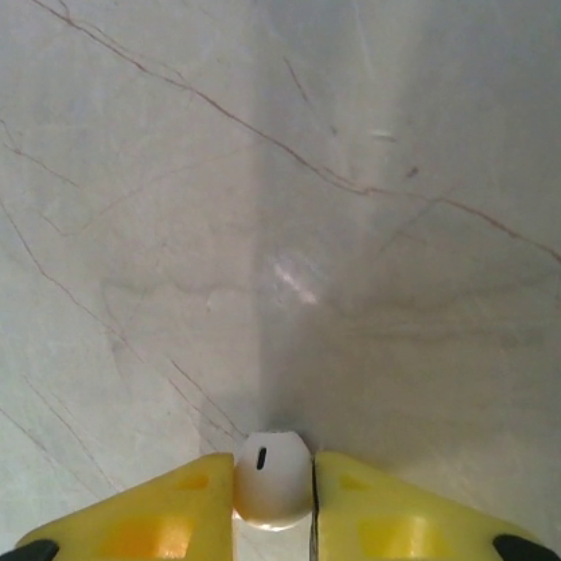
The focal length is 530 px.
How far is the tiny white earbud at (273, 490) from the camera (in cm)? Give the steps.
Real size ≈ 1.6 cm
Opposite edges: (273, 432), (273, 530)
Apparent size = 530 − 432 = 98 px
Depth = focal length × real size ÷ apparent size = 530 × 1.6 ÷ 98 = 8.7 cm
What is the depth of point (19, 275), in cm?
11.8
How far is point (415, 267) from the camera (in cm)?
7.5
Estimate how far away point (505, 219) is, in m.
0.067
